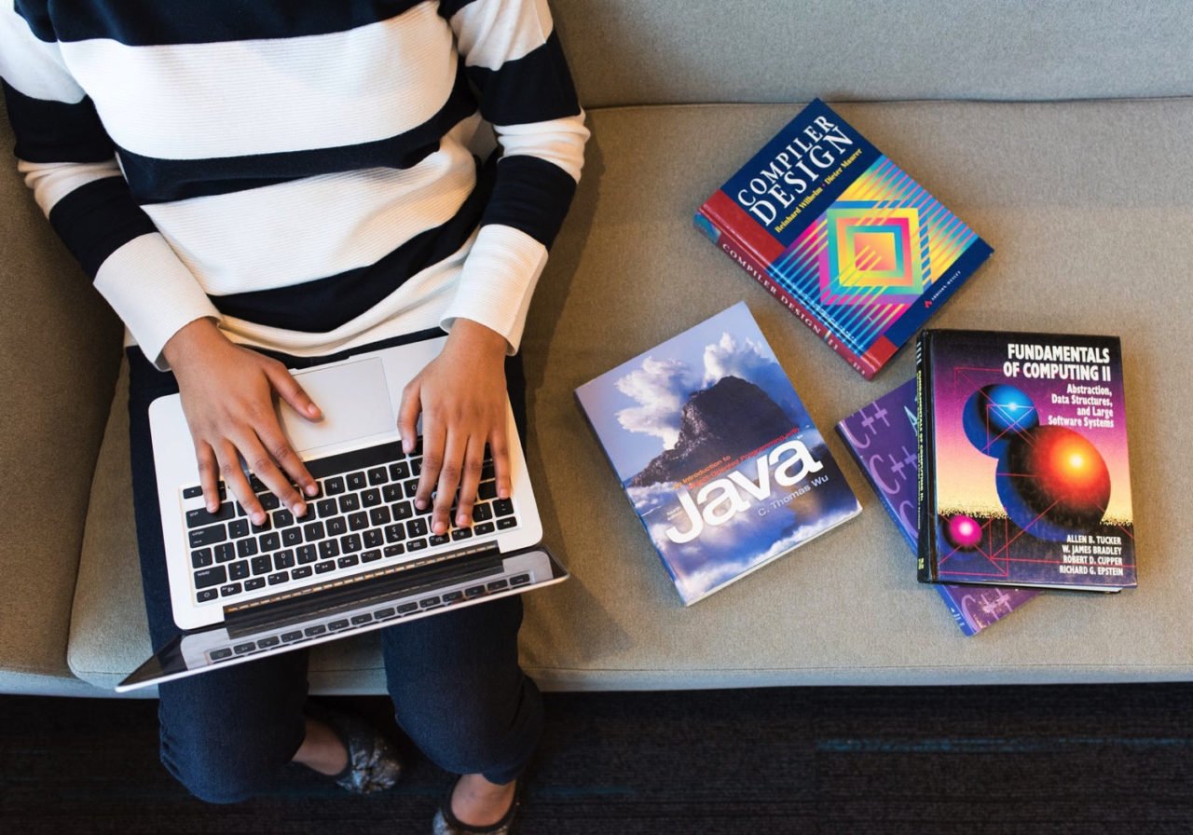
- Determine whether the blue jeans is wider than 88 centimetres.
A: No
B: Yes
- A: No
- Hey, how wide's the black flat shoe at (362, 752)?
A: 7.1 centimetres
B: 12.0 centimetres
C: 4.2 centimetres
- A: 7.1 centimetres
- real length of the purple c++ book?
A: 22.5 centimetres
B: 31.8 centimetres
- A: 22.5 centimetres
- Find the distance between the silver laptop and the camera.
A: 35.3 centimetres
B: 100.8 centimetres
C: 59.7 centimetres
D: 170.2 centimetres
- B: 100.8 centimetres
